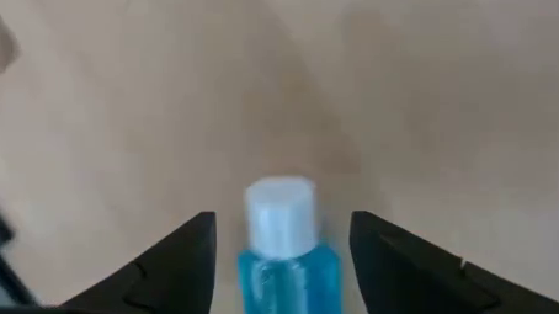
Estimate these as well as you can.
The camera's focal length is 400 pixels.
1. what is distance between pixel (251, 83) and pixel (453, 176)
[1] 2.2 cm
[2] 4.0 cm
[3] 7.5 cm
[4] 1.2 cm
[3]
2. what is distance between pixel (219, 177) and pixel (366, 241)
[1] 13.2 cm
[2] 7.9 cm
[2]
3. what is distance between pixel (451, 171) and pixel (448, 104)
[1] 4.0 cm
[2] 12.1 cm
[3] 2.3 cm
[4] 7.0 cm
[3]
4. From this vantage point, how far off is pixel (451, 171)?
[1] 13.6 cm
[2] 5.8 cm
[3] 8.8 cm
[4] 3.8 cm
[1]
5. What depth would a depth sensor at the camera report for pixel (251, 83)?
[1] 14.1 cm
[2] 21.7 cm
[1]
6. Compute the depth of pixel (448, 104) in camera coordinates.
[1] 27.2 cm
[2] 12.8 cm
[2]
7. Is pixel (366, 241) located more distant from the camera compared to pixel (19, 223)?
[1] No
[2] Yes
[1]
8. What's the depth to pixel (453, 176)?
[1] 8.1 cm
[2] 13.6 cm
[2]
